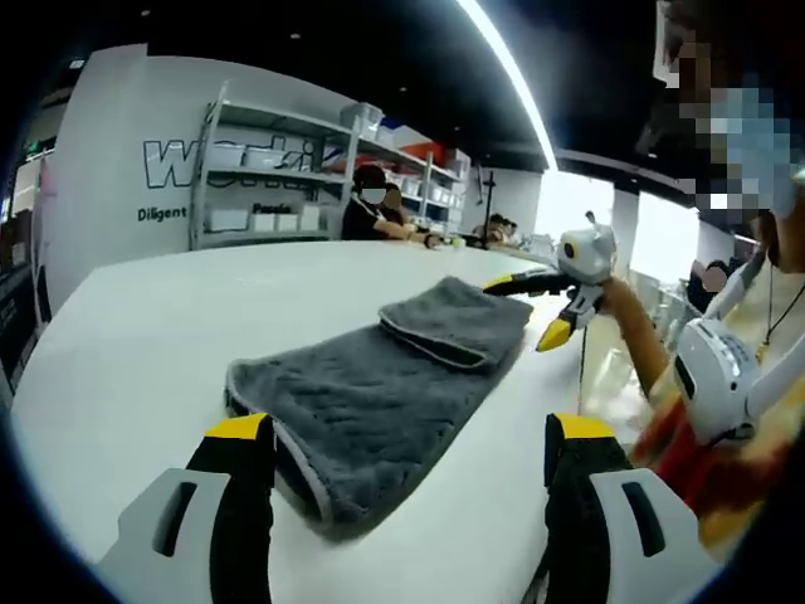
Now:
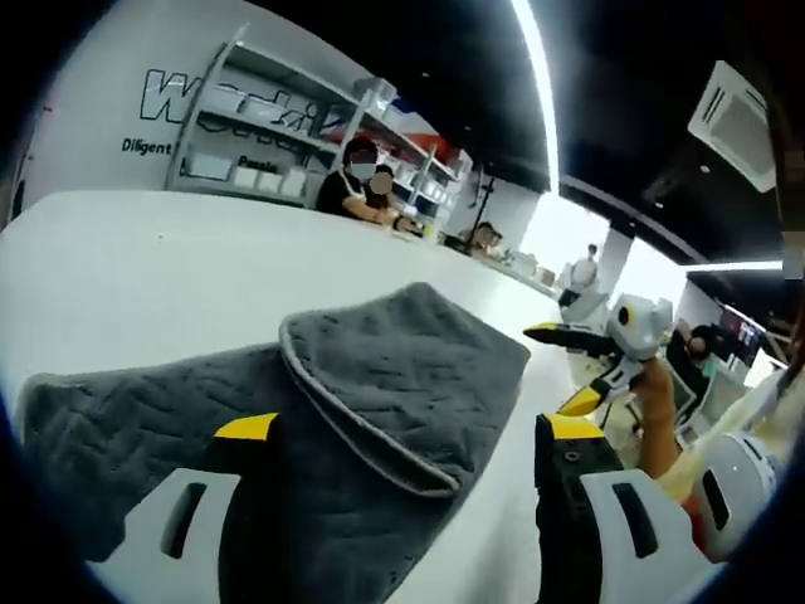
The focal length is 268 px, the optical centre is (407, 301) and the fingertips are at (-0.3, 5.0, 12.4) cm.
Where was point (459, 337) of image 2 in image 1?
[483, 305]
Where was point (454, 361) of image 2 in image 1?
[481, 317]
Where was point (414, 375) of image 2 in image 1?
[457, 326]
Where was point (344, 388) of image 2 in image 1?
[422, 333]
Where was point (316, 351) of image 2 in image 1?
[402, 320]
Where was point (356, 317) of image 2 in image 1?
[416, 303]
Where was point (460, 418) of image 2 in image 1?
[488, 342]
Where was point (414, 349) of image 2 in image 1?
[454, 314]
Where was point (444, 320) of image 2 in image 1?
[471, 296]
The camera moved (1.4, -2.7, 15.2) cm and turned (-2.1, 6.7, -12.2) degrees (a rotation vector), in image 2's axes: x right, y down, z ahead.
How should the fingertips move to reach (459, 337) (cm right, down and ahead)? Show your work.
Match in image 1: (483, 305)
Lens distortion: small
With the camera's turn undone = (483, 305) rotated by (2.1, -6.7, 12.2) degrees = (449, 308)
Parallax in y = 308 − 337 = -29 px
Pixels from centre = 308 − 301 = 7 px
Depth = (focal length × move down − pixels from centre × move ahead) / parallax = (268 × (-2.7) − 7 × 15.2) / (-29) = (-723.6 − 106.4) / (-29) = -830 / (-29) = 28.6 cm
Right of the camera ≈ 5.7 cm
Down from the camera ≈ 3.9 cm
From the fingertips = (right, down, depth) − fingertips = (5.7, 3.9, 28.6) − (-0.3, 5.0, 12.4) = (6.0, -1.1, 16.2) cm
Would the fingertips close on that exact spot? no
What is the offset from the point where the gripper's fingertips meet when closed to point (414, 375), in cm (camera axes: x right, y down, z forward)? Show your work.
Match in image 1: (457, 326)
Lens distortion: small
With the camera's turn undone = (457, 326) rotated by (2.1, -6.7, 12.2) degrees = (420, 322)
Parallax in y = 322 − 375 = -53 px
Pixels from centre = 322 − 301 = 21 px
Depth = (focal length × move down − pixels from centre × move ahead) / parallax = (268 × (-2.7) − 21 × 15.2) / (-53) = (-723.6 − 319.2) / (-53) = -1042.8 / (-53) = 19.7 cm
Right of the camera = (x − centre x) × depth / focal length = (414 − 407) × 19.7 / 268 = 0.5 cm
Down from the camera = (y − centre y) × depth / focal length = (375 − 301) × 19.7 / 268 = 5.4 cm
From the fingertips = (right, down, depth) − fingertips = (0.5, 5.4, 19.7) − (-0.3, 5.0, 12.4) = (0.8, 0.4, 7.3) cm
Would the fingertips close on that exact spot? no
